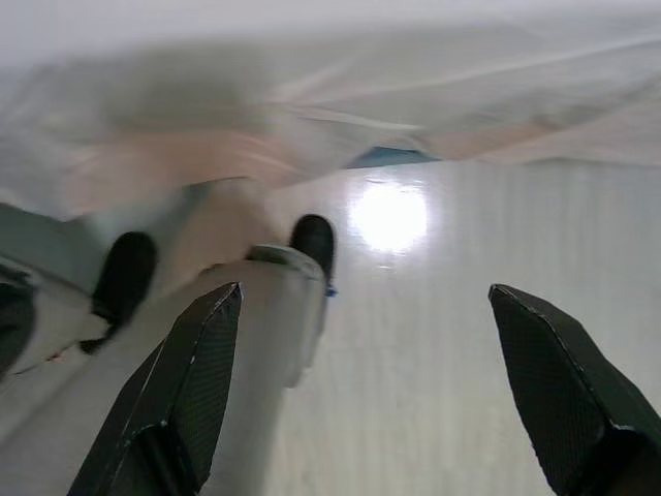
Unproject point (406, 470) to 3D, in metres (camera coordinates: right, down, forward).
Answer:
(0.134, 0.398, 0.728)

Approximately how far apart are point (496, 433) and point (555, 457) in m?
0.747

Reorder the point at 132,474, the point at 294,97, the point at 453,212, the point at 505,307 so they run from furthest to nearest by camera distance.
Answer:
1. the point at 453,212
2. the point at 294,97
3. the point at 505,307
4. the point at 132,474

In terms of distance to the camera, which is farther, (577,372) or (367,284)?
(367,284)

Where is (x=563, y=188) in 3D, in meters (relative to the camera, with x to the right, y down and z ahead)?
(0.371, -0.087, 0.661)

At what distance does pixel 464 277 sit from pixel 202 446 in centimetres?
64.8

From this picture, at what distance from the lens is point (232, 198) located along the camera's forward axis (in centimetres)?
63.1

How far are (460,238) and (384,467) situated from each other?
0.418 metres

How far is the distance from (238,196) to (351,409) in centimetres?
39.9

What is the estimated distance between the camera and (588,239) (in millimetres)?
657

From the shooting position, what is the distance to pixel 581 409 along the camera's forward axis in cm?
7.1

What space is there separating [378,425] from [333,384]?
110mm

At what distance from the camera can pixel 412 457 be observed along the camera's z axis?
725mm

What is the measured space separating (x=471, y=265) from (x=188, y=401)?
2.148 ft

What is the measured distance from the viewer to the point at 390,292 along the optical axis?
0.677 metres

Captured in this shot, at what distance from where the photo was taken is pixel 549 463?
0.264 feet

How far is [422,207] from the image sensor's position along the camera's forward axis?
0.655m

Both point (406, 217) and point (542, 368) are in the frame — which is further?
point (406, 217)

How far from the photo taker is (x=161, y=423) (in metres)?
0.066

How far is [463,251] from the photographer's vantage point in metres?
0.673

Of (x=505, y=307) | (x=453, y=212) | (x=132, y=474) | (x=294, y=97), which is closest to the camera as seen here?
(x=132, y=474)

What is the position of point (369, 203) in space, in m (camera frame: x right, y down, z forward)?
(0.061, -0.063, 0.653)
